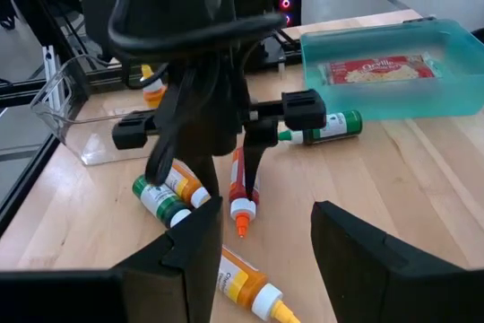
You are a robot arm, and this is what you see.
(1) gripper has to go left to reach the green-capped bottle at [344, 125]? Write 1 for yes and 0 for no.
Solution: 0
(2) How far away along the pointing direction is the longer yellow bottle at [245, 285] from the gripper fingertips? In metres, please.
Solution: 0.099 metres.
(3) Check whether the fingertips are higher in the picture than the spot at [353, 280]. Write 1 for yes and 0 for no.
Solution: 1.
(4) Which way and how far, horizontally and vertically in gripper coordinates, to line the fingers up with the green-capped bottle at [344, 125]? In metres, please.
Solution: 0.124 metres right; 0.037 metres down.
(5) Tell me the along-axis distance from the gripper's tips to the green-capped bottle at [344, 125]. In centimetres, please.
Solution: 28.3 centimetres.
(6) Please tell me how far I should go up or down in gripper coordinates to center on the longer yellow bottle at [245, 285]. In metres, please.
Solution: 0.132 metres down.
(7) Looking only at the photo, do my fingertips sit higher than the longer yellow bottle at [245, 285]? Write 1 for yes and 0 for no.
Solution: 1.
